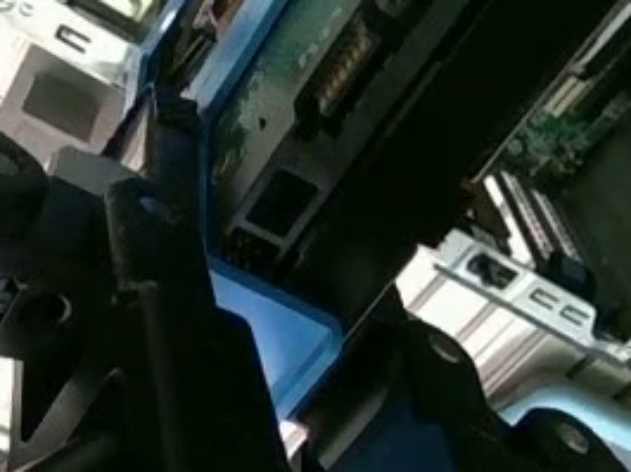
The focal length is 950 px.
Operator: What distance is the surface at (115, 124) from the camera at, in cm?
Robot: 49.0 cm
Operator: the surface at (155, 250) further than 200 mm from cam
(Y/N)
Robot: N
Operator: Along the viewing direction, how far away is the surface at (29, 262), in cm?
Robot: 10.6 cm
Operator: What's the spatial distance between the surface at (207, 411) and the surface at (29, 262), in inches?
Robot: 1.4 in
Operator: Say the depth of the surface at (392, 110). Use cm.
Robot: 12.1 cm
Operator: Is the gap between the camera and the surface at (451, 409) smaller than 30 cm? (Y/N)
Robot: Y
